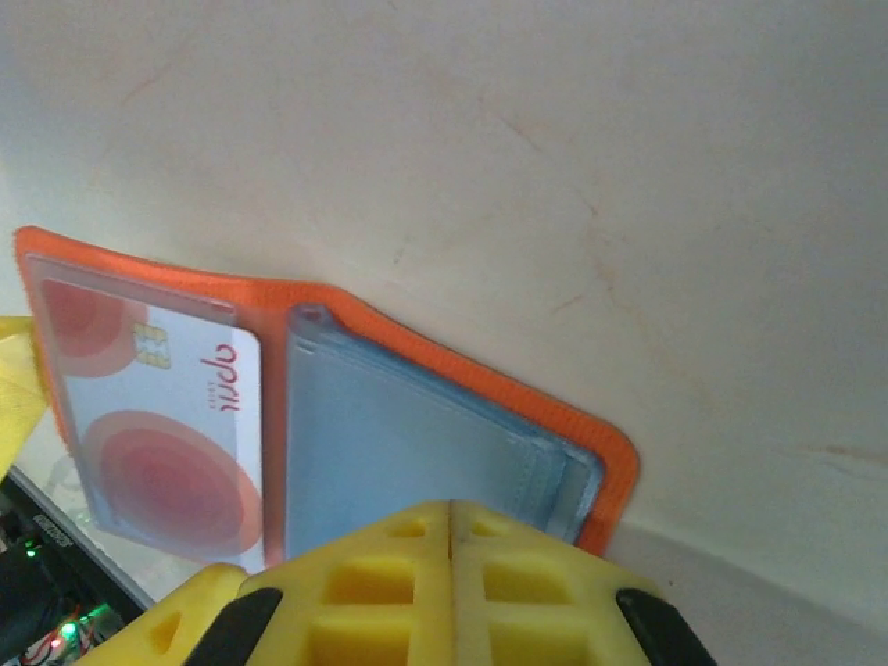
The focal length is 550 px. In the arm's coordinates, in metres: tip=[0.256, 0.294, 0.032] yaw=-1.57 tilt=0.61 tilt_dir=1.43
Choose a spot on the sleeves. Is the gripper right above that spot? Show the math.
Sleeves: pixel (404, 444)
Going straight down, the gripper lands at: (494, 482)
Error right in the image ≈ -0.020 m
Error up in the image ≈ 0.001 m
Image right, in the arm's axes = (cos(yaw), sin(yaw)) = (cos(-1.57), sin(-1.57)) = (0.001, -1.000)
Image up, in the arm's axes = (-sin(yaw), cos(yaw)) = (1.000, 0.001)
Move = error right × image right + error up × image up = -0.020 × (0.001, -1.000) + 0.001 × (1.000, 0.001) = (0.001, 0.020) m
Target = tip + move = (0.256, 0.294) + (0.001, 0.020) = (0.257, 0.314) m
Length of the move = √(0.001² + 0.020²) = 0.02002 m
Lined up (within 0.02 m)? 0.02002 ≥ 0.02, so no
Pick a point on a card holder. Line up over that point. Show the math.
Card holder: pixel (458, 376)
Going straight down, the gripper lands at: (494, 482)
Error right in the image ≈ -0.010 m
Error up in the image ≈ 0.019 m
Image right, in the arm's axes = (cos(yaw), sin(yaw)) = (cos(-1.57), sin(-1.57)) = (0.001, -1.000)
Image up, in the arm's axes = (-sin(yaw), cos(yaw)) = (1.000, 0.001)
Move = error right × image right + error up × image up = -0.010 × (0.001, -1.000) + 0.019 × (1.000, 0.001) = (0.019, 0.010) m
Target = tip + move = (0.256, 0.294) + (0.019, 0.010) = (0.275, 0.304) m
Length of the move = √(0.019² + 0.010²) = 0.021 m
Lined up already (within 0.02 m)? 0.021 ≥ 0.02, so no
